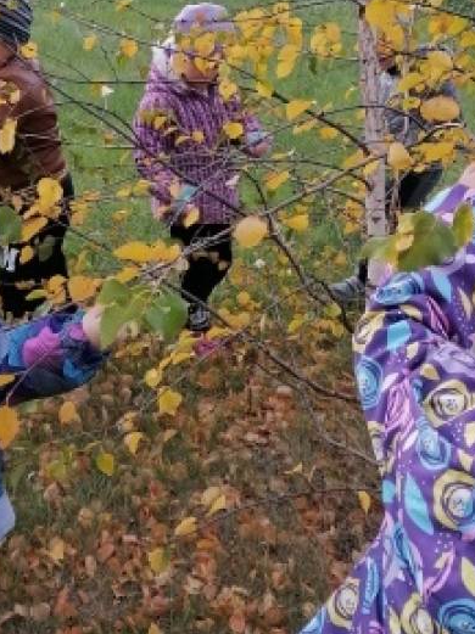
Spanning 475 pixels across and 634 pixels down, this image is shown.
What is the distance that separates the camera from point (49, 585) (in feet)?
10.9

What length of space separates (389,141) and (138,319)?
2.77 ft

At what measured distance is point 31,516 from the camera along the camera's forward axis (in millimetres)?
3636

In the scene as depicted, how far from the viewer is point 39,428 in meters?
4.20

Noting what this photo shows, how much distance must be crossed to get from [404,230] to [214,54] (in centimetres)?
155

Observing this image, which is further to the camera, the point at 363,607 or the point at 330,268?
the point at 330,268

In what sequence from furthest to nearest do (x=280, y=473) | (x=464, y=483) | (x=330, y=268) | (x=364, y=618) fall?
(x=330, y=268)
(x=280, y=473)
(x=364, y=618)
(x=464, y=483)

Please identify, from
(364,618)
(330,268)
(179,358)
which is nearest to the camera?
(364,618)

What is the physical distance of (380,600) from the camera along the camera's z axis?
1.55 meters

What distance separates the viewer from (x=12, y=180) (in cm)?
421

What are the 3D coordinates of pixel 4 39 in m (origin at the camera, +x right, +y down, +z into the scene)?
(-0.58, -0.69, 2.41)

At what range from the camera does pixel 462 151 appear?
2.17 m

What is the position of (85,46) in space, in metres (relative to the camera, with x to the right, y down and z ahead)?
(-0.44, -0.79, 2.84)

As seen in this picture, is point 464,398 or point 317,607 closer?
point 464,398

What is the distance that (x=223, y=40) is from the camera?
2.62 metres

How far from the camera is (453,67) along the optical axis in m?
2.18

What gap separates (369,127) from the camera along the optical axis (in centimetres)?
244

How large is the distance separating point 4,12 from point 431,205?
197 centimetres

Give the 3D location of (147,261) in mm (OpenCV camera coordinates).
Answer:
(-161, -101, 1764)

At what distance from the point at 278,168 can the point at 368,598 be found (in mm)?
1589

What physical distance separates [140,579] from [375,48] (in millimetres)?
1963

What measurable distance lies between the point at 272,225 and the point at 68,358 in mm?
644
